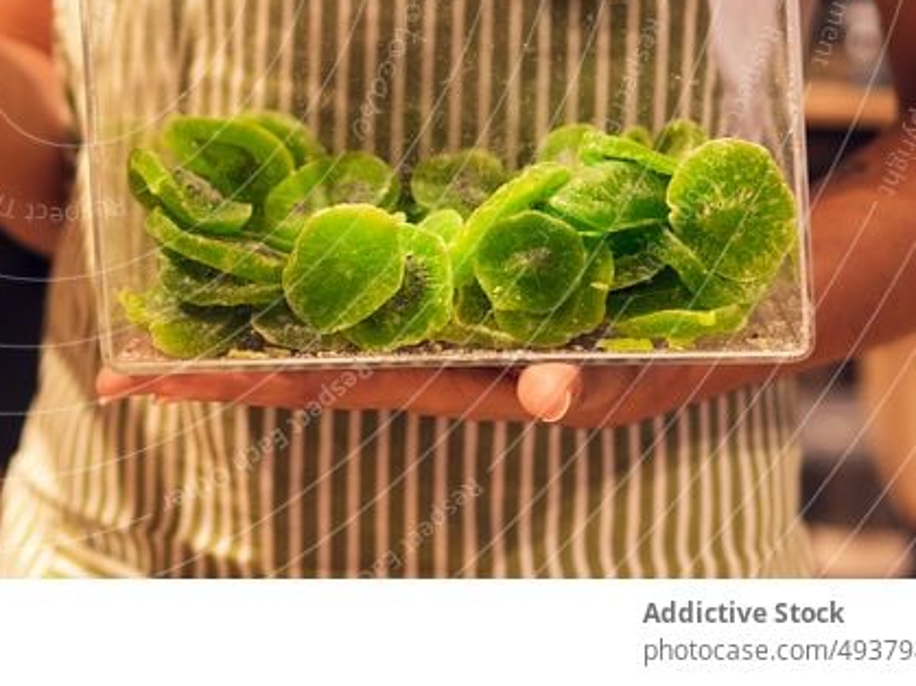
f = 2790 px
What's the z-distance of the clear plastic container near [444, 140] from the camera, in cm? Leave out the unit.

118.2

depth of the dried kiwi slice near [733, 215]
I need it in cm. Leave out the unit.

107.3

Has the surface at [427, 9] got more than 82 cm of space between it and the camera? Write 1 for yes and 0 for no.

1

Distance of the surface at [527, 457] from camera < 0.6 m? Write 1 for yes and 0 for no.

0

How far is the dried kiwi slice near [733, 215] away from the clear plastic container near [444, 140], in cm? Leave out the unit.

14.9

